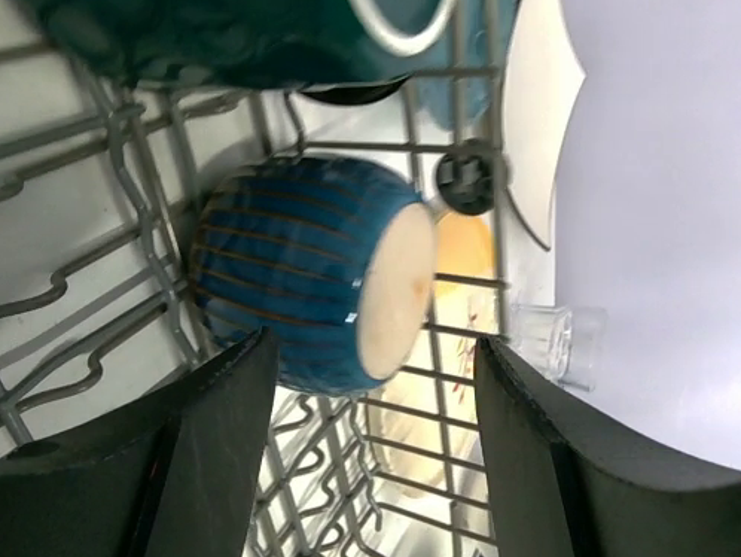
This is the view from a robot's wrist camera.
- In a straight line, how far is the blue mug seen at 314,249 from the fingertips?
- About 0.042 m
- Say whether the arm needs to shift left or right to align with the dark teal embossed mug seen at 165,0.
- Left
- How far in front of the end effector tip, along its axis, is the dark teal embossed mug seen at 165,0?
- About 0.047 m
